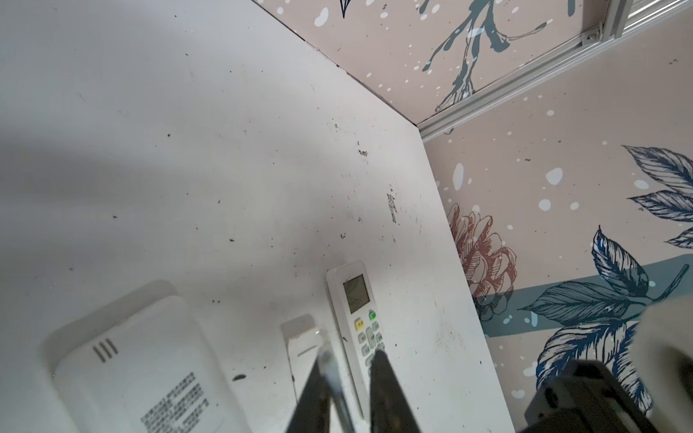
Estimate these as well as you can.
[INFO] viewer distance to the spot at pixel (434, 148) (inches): 31.1
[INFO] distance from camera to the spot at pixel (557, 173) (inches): 24.5
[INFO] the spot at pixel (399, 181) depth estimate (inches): 20.3
